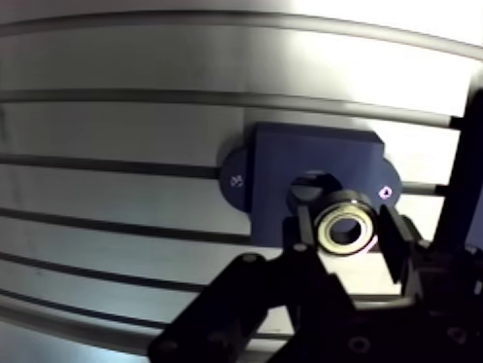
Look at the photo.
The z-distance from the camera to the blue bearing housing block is 0.219 m.
